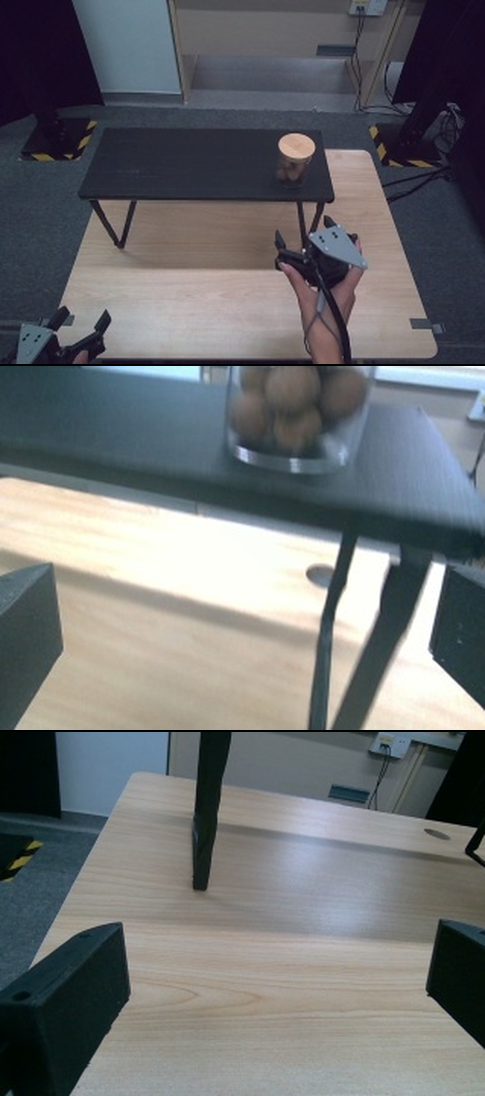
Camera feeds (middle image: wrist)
The camera sees the jar near (301, 395) at a depth of 171 mm.
Weighing the surface at (426, 397) against the surface at (442, 713) for camera distance, the nearer is the surface at (442, 713).
The distance of the surface at (442, 713) from the jar near (301, 395) is about 296 mm.
Looking at the surface at (444, 685) and the surface at (120, 479), the one further back is the surface at (444, 685).
From the lens, the surface at (214, 493) is about 172 mm away.
The range from the camera to the surface at (182, 571) is 459 mm.
